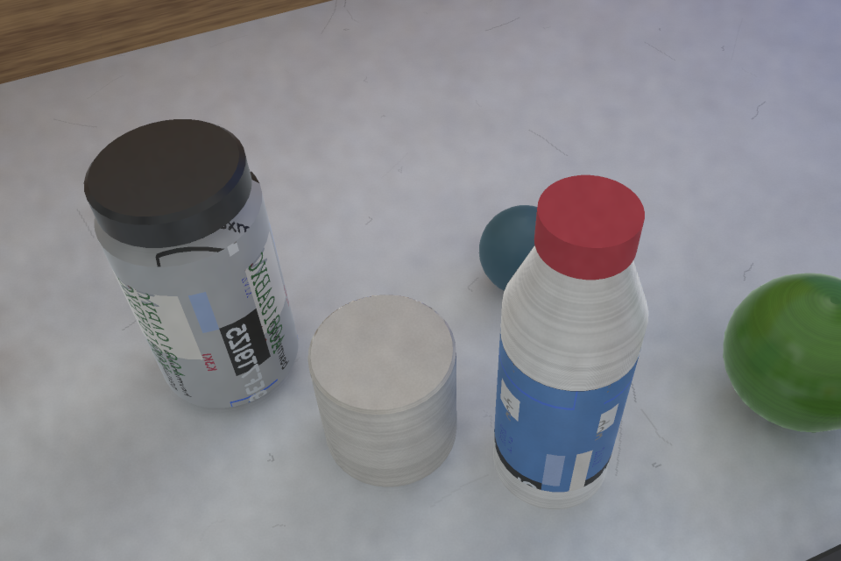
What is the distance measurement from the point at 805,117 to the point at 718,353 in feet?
0.634

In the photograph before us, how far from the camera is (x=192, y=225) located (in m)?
0.271

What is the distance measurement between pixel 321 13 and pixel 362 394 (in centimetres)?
37.1

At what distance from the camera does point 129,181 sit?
27.8 centimetres

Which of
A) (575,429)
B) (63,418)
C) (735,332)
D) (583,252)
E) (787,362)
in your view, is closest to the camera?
(583,252)

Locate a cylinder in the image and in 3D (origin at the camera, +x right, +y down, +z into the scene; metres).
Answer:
[385, 388], at (-0.012, 0.039, 0.288)

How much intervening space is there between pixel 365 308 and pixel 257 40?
1.014 ft

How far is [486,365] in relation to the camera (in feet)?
1.188

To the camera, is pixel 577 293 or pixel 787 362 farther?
pixel 787 362

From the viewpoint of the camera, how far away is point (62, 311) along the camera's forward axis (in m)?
0.393

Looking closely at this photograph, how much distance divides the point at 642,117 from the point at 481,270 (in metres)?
0.158

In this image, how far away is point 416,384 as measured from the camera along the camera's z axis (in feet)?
0.948

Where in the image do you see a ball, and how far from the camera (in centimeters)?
[788,351], 29.7 centimeters

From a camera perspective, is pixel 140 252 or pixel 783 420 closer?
pixel 140 252

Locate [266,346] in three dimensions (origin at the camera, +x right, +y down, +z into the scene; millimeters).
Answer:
(-64, 27, 332)

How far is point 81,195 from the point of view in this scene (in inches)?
17.73

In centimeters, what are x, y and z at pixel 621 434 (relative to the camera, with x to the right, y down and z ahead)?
(8.5, 6.5, 33.6)

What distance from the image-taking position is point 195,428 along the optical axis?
346mm

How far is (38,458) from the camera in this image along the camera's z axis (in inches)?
13.36
